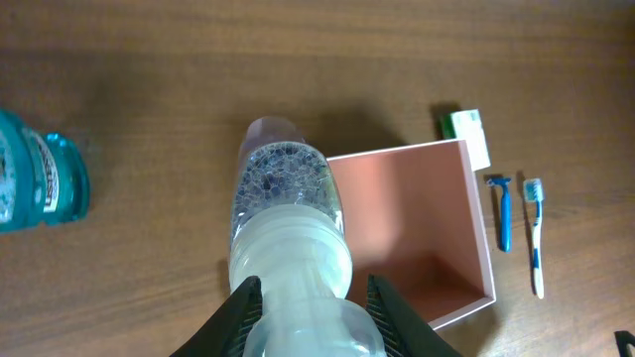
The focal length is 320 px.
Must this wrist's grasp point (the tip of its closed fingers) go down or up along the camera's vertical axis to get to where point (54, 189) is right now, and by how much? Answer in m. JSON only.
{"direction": "up", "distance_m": 0.026}

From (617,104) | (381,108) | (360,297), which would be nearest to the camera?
(360,297)

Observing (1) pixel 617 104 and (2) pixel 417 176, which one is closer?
(2) pixel 417 176

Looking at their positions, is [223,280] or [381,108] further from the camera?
[381,108]

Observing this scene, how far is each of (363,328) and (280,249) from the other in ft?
0.147

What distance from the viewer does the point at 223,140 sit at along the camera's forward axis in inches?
14.04

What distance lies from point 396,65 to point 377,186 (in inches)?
6.84

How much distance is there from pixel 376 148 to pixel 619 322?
0.597 meters

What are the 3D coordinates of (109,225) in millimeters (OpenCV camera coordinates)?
(-203, 45, 311)

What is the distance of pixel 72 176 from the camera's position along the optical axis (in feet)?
0.867

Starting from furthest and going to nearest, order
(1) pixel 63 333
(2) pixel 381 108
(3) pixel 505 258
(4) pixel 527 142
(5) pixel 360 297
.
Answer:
(4) pixel 527 142, (3) pixel 505 258, (2) pixel 381 108, (5) pixel 360 297, (1) pixel 63 333

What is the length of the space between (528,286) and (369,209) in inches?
12.60

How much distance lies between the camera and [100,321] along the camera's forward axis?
303 mm

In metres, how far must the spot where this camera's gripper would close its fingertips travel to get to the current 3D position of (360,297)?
0.325

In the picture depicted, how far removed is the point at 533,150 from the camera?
543 millimetres

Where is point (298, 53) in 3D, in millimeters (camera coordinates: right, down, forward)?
(-25, -156, 397)

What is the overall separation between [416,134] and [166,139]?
0.321 meters

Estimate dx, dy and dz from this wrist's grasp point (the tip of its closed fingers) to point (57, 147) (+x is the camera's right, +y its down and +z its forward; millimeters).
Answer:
(-203, -58, 153)

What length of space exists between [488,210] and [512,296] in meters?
0.142

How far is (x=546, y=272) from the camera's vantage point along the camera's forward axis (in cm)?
53.4

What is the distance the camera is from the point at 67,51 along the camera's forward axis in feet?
1.013

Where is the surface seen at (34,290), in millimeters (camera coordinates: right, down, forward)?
(-255, 100, 286)

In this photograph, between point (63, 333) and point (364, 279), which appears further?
point (364, 279)

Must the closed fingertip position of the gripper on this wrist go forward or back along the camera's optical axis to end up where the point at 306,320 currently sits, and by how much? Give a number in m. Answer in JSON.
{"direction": "back", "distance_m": 0.021}

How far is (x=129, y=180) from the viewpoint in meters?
0.320

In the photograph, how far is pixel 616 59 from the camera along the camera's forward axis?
0.655 meters

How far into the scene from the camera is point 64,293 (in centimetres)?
29.4
